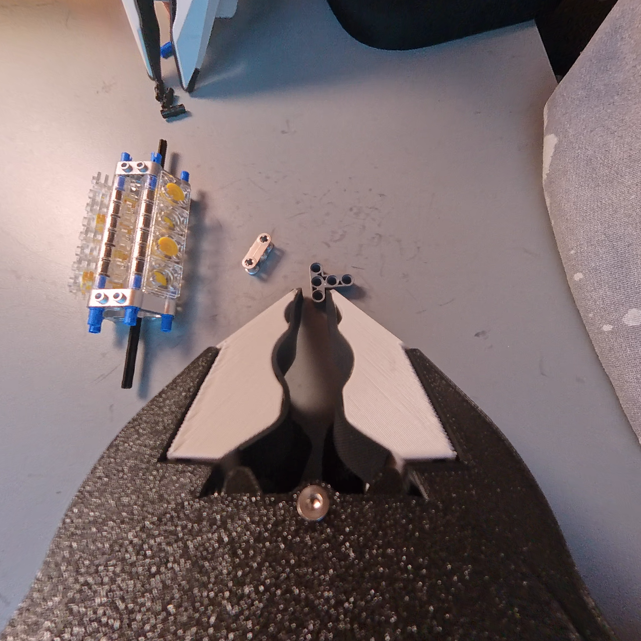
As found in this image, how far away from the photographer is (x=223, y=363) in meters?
0.090

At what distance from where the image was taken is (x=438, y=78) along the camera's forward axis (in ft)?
0.666

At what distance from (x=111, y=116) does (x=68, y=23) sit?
0.340 ft

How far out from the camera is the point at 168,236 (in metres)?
0.142

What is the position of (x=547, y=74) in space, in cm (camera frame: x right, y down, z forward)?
(16.0, -17.4, 20.4)

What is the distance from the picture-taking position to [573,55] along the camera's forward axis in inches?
8.40

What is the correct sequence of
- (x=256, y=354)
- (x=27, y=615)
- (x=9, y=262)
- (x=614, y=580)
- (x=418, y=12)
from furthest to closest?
(x=418, y=12)
(x=9, y=262)
(x=614, y=580)
(x=256, y=354)
(x=27, y=615)

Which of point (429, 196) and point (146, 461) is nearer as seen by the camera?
point (146, 461)

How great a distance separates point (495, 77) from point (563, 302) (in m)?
0.169

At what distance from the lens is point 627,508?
0.417 ft

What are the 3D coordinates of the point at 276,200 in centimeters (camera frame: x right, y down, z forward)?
(-2.8, -7.3, 17.4)

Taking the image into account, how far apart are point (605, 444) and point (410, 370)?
126 millimetres

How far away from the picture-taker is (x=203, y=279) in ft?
0.520

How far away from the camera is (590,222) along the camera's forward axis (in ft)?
0.485

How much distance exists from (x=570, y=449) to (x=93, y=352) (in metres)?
0.242

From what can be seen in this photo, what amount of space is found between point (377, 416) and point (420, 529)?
27 millimetres

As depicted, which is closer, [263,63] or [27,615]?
[27,615]

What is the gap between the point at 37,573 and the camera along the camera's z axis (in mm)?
118

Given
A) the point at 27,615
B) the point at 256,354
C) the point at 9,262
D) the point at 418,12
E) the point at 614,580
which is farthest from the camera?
the point at 418,12

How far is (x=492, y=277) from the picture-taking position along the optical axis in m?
0.160

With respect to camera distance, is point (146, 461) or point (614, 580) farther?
point (614, 580)

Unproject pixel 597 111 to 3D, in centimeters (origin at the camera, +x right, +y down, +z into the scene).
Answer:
(14.5, -10.9, 15.1)

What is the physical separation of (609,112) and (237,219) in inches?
8.05
